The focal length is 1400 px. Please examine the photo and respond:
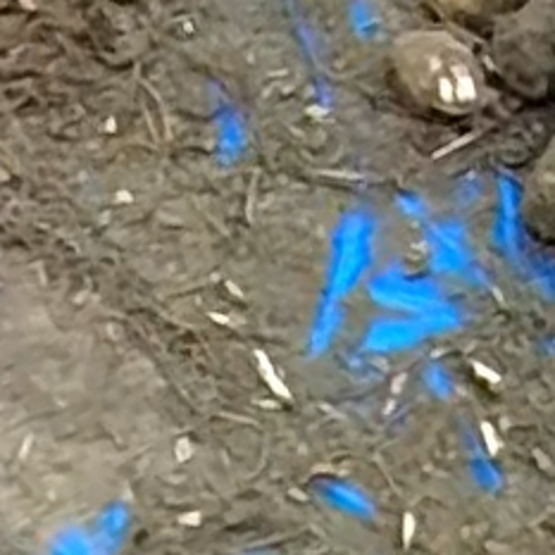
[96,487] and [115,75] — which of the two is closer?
[96,487]

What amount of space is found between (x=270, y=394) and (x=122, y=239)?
0.322 feet

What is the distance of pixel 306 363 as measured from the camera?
0.55m

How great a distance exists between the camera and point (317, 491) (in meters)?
0.52

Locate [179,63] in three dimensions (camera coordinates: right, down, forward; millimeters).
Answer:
(-44, -95, 640)

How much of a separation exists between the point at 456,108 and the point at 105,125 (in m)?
0.15

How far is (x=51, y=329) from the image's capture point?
56.8 cm

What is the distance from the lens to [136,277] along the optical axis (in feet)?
1.86

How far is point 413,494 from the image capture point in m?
0.52

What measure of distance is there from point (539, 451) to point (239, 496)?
4.52 inches

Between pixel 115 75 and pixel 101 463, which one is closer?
pixel 101 463

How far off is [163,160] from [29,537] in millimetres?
178

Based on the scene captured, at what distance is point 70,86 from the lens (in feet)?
2.07

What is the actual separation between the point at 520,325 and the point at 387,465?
82 millimetres

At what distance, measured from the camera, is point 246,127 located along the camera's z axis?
24.43 inches

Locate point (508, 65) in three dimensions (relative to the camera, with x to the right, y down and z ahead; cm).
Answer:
(9.7, -8.9, 59.9)

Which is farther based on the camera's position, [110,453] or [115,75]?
[115,75]

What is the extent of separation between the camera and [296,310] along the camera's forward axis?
0.56 metres

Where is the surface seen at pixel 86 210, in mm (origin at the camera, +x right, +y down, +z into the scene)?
(-80, -28, 598)

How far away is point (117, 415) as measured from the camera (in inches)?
21.28

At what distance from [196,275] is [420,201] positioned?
3.97 inches
